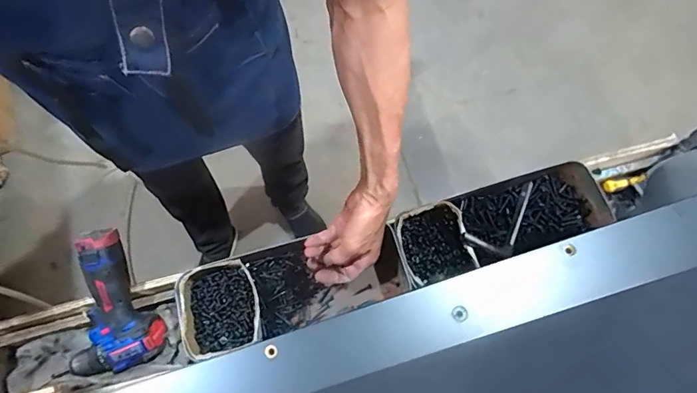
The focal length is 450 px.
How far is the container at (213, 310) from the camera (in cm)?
63.3
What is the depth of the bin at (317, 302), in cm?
67.2
